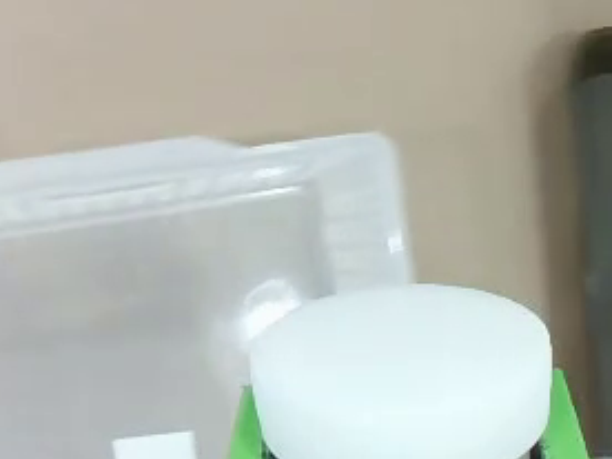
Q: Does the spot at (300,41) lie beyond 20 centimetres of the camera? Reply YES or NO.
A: YES
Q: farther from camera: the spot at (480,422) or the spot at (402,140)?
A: In this photo, of the spot at (480,422) and the spot at (402,140), the more distant one is the spot at (402,140).
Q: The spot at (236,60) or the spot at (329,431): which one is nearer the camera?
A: In this photo, of the spot at (236,60) and the spot at (329,431), the one closer to the camera is the spot at (329,431).
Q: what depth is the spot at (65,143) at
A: The scene depth at the spot at (65,143) is 33.4 centimetres.
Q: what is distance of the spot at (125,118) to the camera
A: Looking through the camera, the spot at (125,118) is about 34.0 centimetres away.
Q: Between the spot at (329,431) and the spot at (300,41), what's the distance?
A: The spot at (329,431) and the spot at (300,41) are 27.0 centimetres apart.
